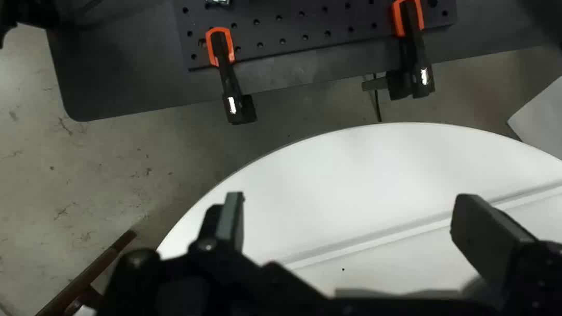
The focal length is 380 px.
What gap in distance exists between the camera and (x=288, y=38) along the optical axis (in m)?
0.447

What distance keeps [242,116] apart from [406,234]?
294 millimetres

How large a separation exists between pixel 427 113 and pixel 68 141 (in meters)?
1.249

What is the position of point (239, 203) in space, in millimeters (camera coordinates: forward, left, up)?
(146, 16, -17)

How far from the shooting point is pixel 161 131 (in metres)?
1.320

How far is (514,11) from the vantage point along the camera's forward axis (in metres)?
0.479

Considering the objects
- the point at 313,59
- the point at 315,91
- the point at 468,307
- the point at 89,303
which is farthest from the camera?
the point at 315,91

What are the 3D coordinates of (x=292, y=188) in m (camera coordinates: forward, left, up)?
(0.568, -0.017, -0.046)

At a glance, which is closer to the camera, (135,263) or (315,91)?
(135,263)

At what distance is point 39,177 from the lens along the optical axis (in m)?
1.375

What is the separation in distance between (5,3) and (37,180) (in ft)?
3.931

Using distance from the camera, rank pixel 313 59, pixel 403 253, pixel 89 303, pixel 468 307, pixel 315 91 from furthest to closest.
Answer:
1. pixel 315 91
2. pixel 89 303
3. pixel 403 253
4. pixel 313 59
5. pixel 468 307

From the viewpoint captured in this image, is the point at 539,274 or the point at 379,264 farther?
the point at 379,264

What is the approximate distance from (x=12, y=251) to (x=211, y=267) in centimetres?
170.0

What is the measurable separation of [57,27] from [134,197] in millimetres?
989

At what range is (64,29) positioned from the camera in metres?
0.460

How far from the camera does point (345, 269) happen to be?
0.585 metres

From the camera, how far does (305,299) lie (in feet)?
0.285

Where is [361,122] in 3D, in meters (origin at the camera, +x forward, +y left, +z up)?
(1.290, -0.271, 0.121)

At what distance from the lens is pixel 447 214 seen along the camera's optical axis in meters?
0.563

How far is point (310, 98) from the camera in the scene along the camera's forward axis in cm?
127.8

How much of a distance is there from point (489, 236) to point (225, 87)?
35.2cm
